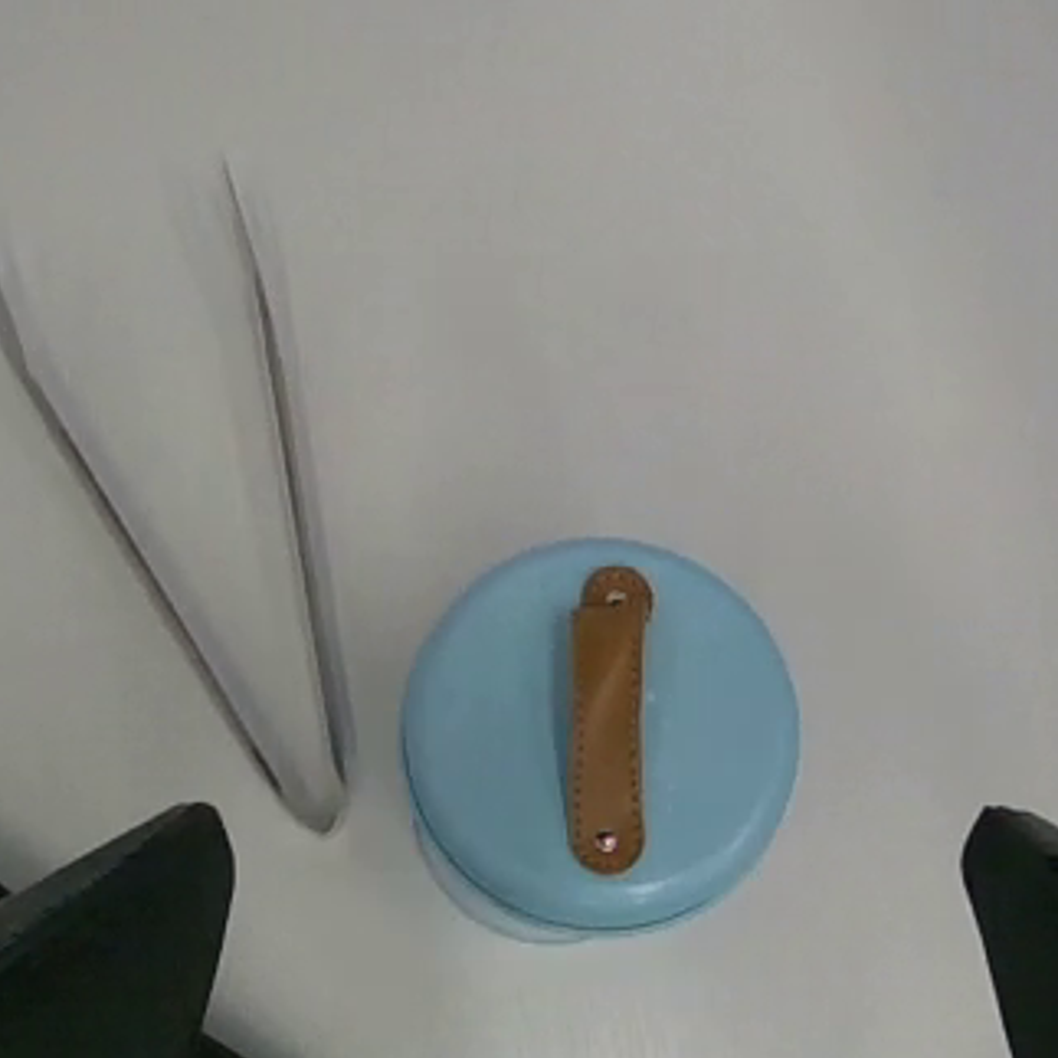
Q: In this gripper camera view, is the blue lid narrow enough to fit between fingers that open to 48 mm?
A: No
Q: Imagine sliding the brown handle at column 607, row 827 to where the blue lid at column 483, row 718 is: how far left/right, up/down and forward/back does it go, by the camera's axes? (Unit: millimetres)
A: Left: 33 mm, up: 27 mm and forward: 10 mm
